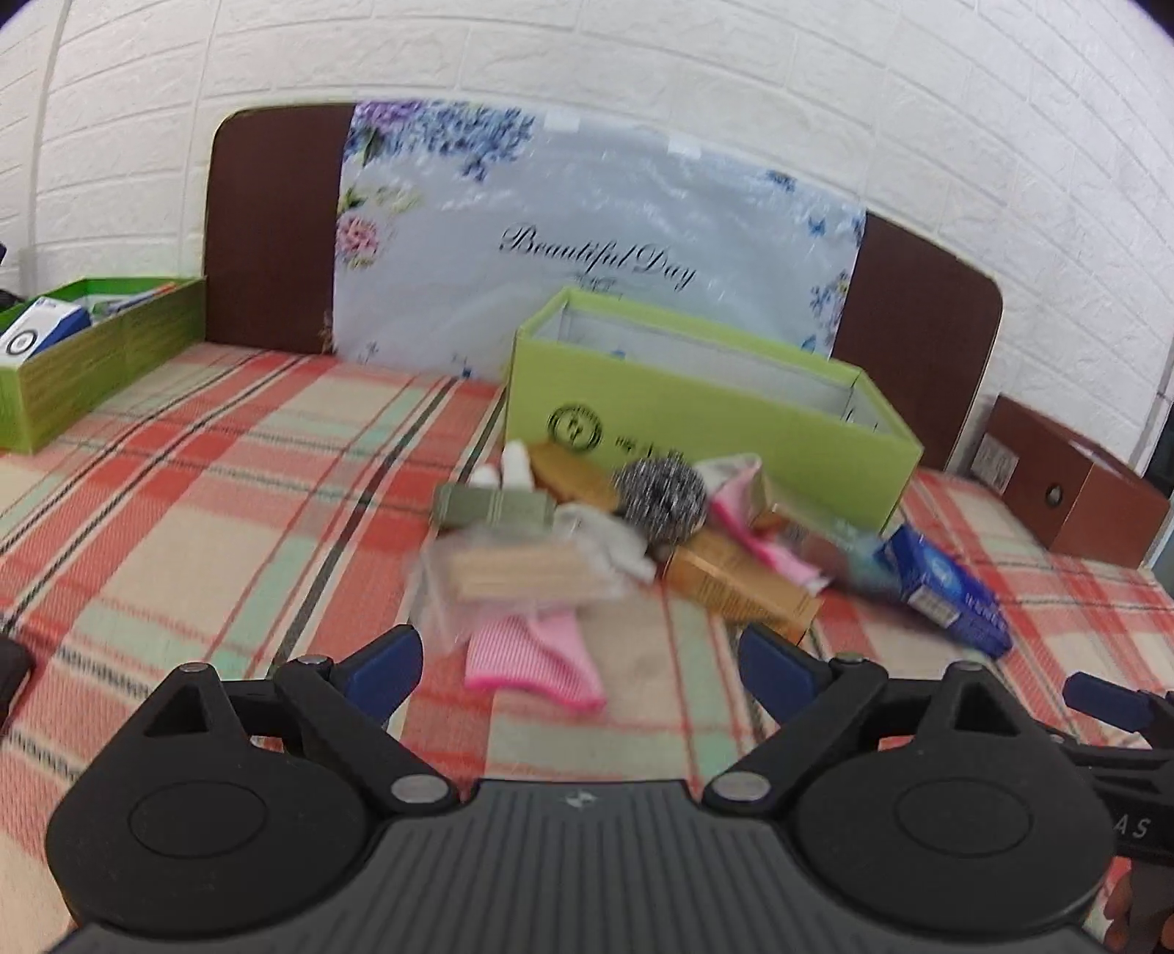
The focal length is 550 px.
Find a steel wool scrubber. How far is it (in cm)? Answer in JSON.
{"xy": [661, 492], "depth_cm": 27.0}
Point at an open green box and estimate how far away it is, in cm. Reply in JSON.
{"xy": [705, 419], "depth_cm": 33.2}
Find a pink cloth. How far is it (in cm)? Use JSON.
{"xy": [533, 657], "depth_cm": 22.2}
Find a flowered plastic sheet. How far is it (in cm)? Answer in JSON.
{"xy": [588, 243], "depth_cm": 44.3}
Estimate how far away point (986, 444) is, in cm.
53.1
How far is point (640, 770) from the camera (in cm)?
19.0
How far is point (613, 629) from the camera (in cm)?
25.5
